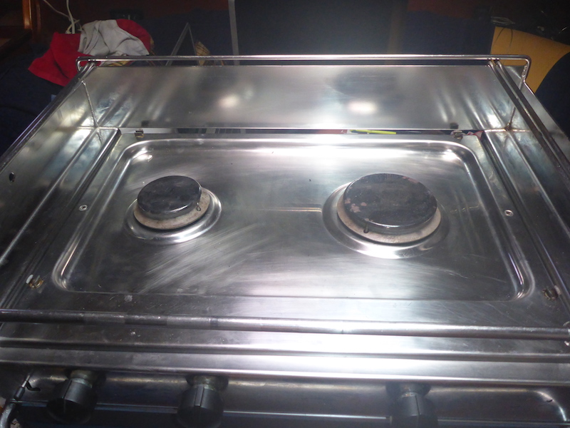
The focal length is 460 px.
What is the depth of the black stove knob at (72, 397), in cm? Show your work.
Edge pixels: (74, 370), (73, 424)
Physical size ≈ 4.1 cm
Apparent size = √((74 - 73)² + (424 - 370)²) = 54 px
Distance from the camera = focal length × physical size / apparent size = 460 × 4.1 / 54 = 34.9 cm
